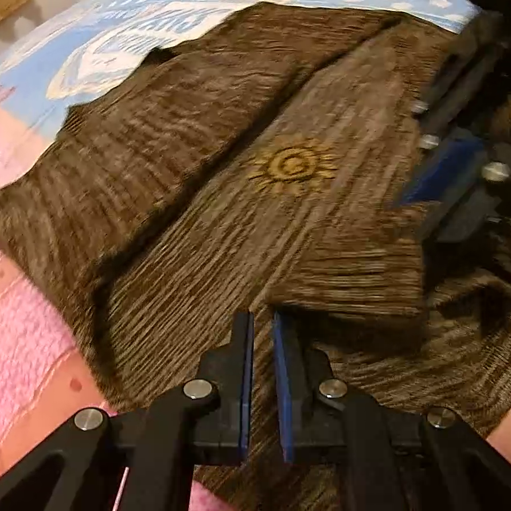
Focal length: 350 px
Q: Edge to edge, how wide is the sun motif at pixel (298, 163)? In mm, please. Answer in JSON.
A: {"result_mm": 51}
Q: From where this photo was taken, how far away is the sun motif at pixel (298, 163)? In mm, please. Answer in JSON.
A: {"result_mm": 205}
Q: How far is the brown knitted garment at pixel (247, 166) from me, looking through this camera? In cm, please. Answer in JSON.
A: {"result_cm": 21.2}
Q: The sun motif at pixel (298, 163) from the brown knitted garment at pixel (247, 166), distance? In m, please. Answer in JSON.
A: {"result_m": 0.031}
